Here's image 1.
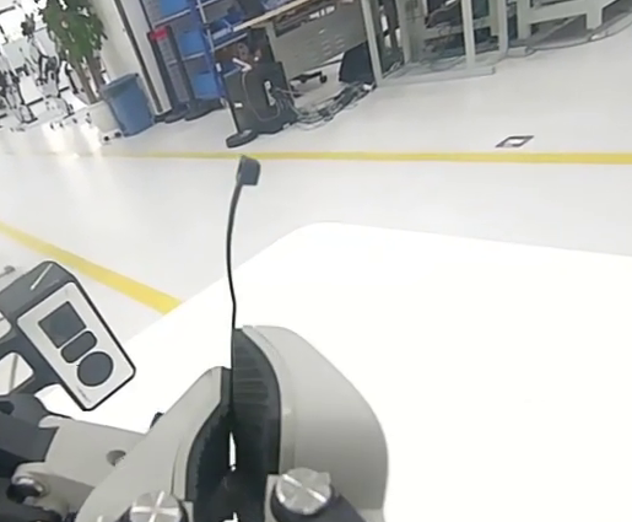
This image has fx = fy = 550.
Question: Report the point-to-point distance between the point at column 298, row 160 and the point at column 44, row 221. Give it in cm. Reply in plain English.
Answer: Around 192 cm, point to point.

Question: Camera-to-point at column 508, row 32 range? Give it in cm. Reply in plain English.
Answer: Approximately 418 cm.

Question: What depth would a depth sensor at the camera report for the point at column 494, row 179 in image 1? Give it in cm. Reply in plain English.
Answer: Somewhere near 253 cm.

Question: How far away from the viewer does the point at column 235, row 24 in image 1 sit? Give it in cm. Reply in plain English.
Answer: About 461 cm from the camera.

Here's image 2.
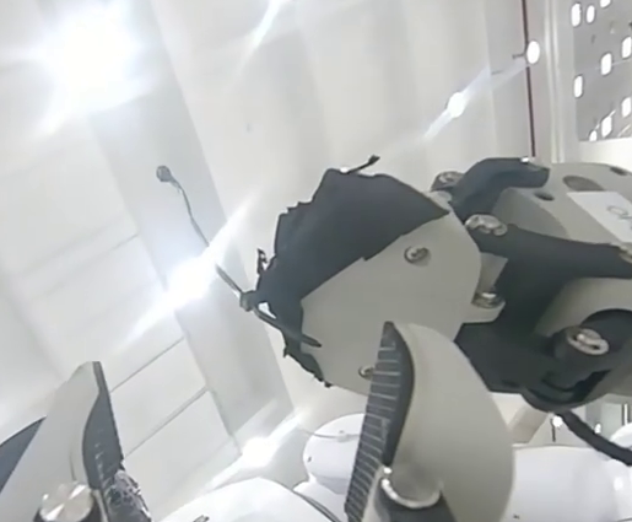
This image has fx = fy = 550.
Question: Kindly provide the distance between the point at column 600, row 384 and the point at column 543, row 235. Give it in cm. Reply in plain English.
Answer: 5 cm or so.

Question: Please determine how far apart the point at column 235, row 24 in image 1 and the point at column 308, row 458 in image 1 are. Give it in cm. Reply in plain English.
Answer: Roughly 492 cm in a straight line.

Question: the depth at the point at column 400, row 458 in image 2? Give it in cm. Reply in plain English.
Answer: The camera is 10 cm from the point at column 400, row 458 in image 2.

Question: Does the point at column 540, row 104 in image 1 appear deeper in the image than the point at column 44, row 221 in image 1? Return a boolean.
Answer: False

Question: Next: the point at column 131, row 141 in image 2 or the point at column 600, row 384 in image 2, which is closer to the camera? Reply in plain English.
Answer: Pretty sure it's the point at column 600, row 384 in image 2.

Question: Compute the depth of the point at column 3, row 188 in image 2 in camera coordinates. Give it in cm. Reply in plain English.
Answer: Close to 254 cm.

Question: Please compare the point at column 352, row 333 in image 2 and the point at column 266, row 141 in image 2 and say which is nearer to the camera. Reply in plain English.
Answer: The point at column 352, row 333 in image 2 sits closer.

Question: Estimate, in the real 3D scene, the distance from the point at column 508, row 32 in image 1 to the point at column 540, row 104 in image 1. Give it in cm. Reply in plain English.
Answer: ~126 cm

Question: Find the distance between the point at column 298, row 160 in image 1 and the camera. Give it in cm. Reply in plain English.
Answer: Around 353 cm.

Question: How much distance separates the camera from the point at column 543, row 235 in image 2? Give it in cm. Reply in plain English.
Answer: Maybe 19 cm.

